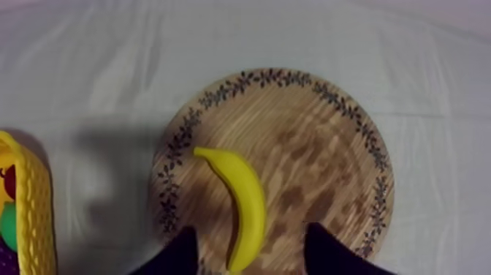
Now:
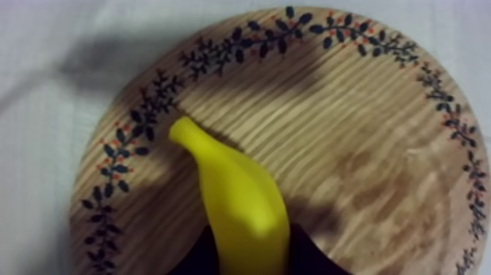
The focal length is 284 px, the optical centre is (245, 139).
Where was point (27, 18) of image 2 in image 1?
[108, 78]
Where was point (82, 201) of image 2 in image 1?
[158, 174]
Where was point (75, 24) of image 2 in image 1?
[140, 81]
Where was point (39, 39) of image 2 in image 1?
[119, 90]
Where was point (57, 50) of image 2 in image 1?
[131, 96]
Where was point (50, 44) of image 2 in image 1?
[126, 93]
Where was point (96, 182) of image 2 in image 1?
[165, 162]
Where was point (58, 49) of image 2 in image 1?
[132, 95]
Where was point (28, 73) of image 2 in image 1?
[114, 109]
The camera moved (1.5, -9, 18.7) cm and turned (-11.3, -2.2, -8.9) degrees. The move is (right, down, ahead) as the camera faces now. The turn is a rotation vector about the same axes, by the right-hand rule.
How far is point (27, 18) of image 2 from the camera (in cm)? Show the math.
Match in image 1: (108, 78)
Lens distortion: too large to triangulate
Depth by eye ≈ 16.5 cm
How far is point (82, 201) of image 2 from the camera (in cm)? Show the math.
Match in image 1: (158, 174)
Lens distortion: too large to triangulate
Depth by eye ≈ 17.4 cm
